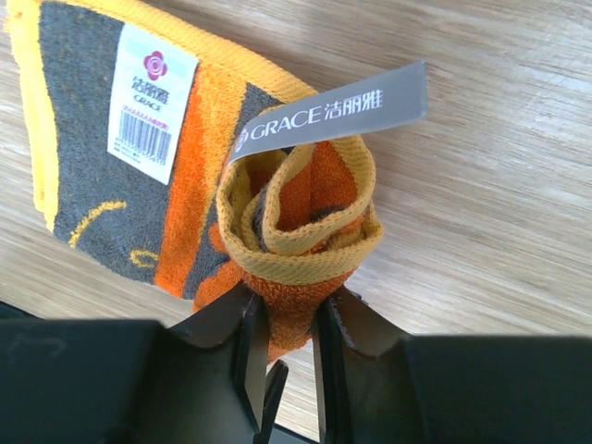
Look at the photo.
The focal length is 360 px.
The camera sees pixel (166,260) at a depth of 18.3 centimeters.
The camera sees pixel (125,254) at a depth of 19.0 centimeters.
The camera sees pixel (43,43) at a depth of 14.0 centimeters.
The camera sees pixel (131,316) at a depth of 26.6 centimeters.
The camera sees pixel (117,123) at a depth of 15.0 centimeters.
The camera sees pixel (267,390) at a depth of 16.9 centimeters.
